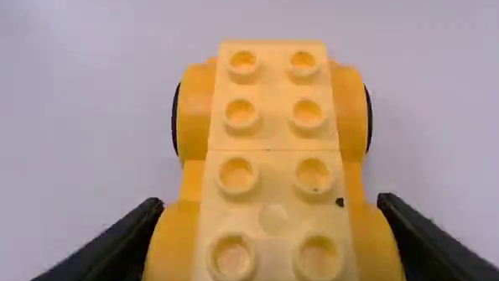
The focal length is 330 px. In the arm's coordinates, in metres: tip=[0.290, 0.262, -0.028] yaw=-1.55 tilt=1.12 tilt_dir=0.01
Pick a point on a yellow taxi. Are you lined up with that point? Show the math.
Yellow taxi: at (273, 140)
Where the gripper would land if it went straight down: (271, 214)
Error right in the image ~ 0.000 m
Error up in the image ~ 0.008 m
Image right, in the arm's axes = (cos(yaw), sin(yaw)) = (cos(-1.55), sin(-1.55)) = (0.021, -1.000)
Image up, in the arm's axes = (-sin(yaw), cos(yaw)) = (1.000, 0.021)
Move = error right * image right + error up * image up = 0.000 * (0.021, -1.000) + 0.008 * (1.000, 0.021) = (0.008, 0.000) m
Target = tip + move = (0.290, 0.262) + (0.008, 0.000) = (0.298, 0.262) m
Length of the move = sqrt(0.008**2 + 0.000**2) = 0.008 m
Lined up (within 0.02 m)? 0.008 < 0.02, so yes
